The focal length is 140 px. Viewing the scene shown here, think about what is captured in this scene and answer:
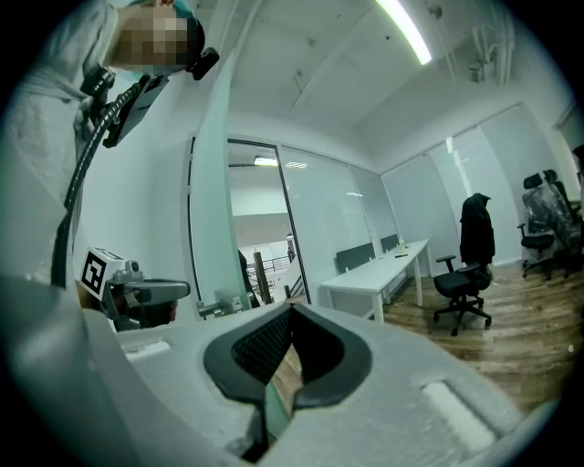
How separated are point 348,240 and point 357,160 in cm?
162.9

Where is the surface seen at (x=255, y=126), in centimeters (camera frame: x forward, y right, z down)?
(130.6, -43.7, -121.2)

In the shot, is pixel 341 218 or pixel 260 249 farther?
pixel 260 249

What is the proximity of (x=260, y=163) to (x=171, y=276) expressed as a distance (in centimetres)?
232.2

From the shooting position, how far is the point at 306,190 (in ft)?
4.739

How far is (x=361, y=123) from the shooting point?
2548mm

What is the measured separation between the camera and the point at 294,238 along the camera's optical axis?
49.93 inches

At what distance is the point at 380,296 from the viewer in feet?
2.577

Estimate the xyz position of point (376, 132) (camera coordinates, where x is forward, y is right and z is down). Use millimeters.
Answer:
(2349, 1791, -2188)

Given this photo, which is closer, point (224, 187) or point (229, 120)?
point (224, 187)

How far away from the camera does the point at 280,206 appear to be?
10.718 feet

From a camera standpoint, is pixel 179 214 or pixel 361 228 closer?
pixel 179 214

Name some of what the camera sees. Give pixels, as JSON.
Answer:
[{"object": "door", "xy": [213, 228]}]

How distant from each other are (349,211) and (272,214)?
189.8 centimetres

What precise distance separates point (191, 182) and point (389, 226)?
2.856 meters

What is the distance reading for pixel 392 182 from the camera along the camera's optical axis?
2395 millimetres

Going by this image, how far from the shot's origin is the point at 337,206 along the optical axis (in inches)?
64.14

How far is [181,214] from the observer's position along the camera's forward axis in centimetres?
80.3
